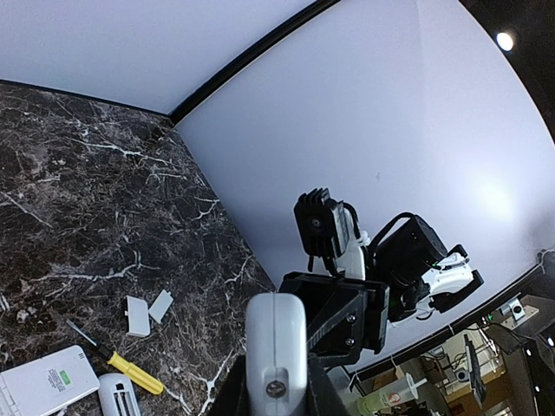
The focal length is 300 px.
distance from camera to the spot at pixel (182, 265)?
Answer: approximately 52.1 cm
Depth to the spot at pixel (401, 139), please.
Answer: approximately 73.0 cm
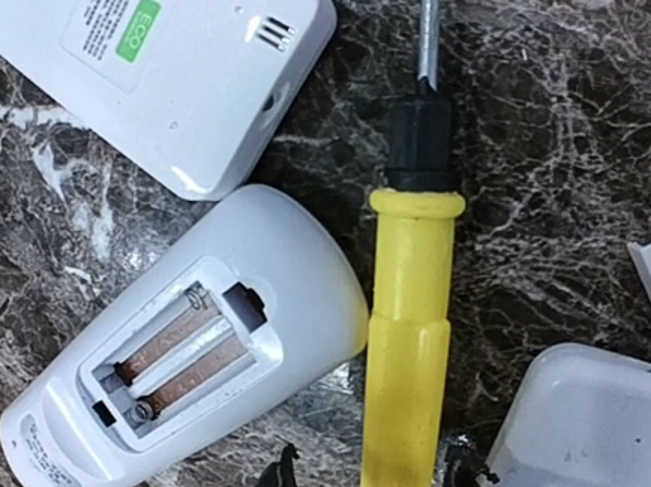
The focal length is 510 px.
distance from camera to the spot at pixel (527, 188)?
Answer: approximately 10.4 cm
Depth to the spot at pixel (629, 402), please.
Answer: approximately 8.9 cm
